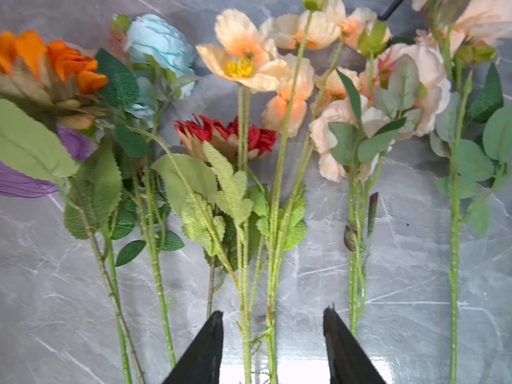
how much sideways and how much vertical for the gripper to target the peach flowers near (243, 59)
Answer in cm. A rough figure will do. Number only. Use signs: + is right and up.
(-3, 10)
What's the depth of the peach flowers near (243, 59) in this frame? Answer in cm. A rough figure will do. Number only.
18
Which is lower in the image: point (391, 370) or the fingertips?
point (391, 370)
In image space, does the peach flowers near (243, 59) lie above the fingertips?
yes
